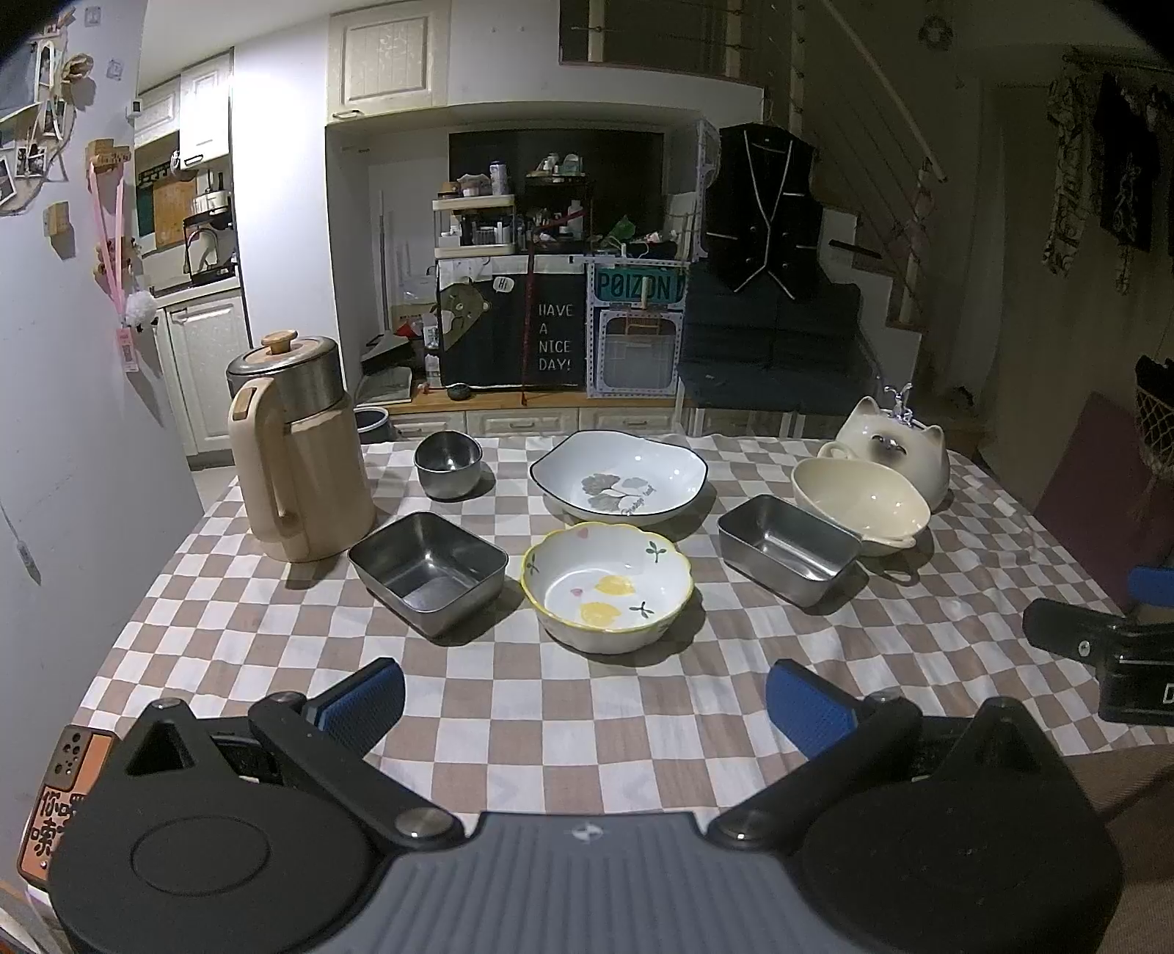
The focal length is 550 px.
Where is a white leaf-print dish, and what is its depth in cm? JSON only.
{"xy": [618, 478], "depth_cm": 69.4}
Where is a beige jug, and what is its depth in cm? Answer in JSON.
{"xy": [301, 458], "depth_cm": 47.6}
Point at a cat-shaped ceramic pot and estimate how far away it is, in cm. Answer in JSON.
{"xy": [899, 452], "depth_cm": 61.5}
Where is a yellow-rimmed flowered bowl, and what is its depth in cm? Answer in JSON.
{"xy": [608, 585], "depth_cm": 51.2}
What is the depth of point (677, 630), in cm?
46.6
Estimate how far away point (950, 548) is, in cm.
57.8
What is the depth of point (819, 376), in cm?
208.5
